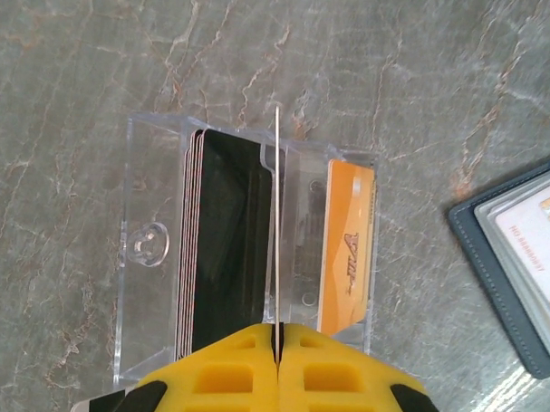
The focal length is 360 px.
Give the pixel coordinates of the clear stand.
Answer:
(151, 174)

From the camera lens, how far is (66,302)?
0.813 ft

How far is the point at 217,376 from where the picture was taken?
71 mm

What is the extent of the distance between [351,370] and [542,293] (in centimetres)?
17.0

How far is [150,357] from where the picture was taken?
237 mm

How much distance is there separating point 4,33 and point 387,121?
10.93 inches

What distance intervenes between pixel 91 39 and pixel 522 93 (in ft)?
0.89

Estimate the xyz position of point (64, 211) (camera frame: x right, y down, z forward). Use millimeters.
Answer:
(-148, 4, 248)

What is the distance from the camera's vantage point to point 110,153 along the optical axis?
9.51 inches

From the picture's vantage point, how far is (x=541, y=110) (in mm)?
195

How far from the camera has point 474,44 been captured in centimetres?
20.1

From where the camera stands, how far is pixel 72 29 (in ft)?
0.81

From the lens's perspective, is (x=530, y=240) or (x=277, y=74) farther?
(x=277, y=74)

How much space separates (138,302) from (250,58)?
17.6 cm

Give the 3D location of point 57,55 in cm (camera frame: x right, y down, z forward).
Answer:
(-15.3, -10.6, 24.9)

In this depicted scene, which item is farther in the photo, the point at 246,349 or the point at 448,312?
the point at 448,312

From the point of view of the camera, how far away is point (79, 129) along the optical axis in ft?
0.81

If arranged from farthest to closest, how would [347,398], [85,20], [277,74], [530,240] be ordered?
[85,20], [277,74], [530,240], [347,398]
